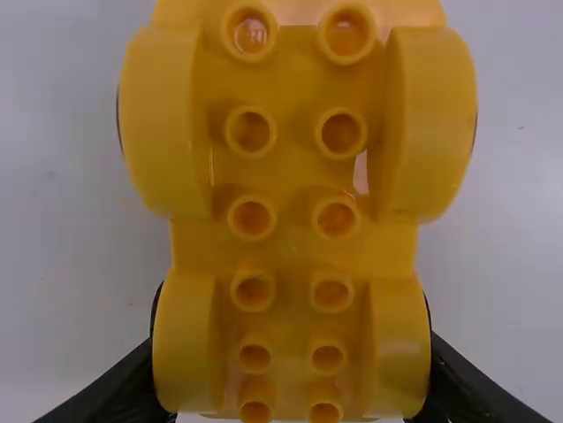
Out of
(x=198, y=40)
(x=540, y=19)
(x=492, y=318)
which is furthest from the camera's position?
(x=492, y=318)

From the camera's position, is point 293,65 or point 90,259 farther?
point 90,259

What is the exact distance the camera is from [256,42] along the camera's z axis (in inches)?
2.41

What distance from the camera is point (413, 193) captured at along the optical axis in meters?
0.060

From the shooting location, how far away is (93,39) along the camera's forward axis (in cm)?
8.0

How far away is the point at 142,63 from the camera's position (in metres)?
0.056

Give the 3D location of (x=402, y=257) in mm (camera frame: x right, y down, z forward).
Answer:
(25, 10, 72)

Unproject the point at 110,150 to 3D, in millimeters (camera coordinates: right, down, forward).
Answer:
(-43, -15, 88)

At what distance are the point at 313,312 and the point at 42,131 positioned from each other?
7.9cm

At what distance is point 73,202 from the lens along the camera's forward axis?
92 mm

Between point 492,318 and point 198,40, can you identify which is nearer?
point 198,40

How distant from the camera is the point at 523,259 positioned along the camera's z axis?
3.99 inches

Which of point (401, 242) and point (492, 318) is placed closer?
point (401, 242)

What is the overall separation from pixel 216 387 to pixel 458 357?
0.166 ft

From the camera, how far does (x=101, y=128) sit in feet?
0.283

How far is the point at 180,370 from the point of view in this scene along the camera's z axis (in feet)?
0.225

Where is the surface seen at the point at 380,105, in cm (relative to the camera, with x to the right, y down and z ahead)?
(1.8, -1.9, 6.3)

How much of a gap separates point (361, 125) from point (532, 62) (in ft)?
0.186

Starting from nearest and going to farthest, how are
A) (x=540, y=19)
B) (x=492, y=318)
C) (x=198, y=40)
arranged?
(x=198, y=40) → (x=540, y=19) → (x=492, y=318)

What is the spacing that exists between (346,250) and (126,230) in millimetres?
60

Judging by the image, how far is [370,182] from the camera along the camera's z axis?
6.8 cm

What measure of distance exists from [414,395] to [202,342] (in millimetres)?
44
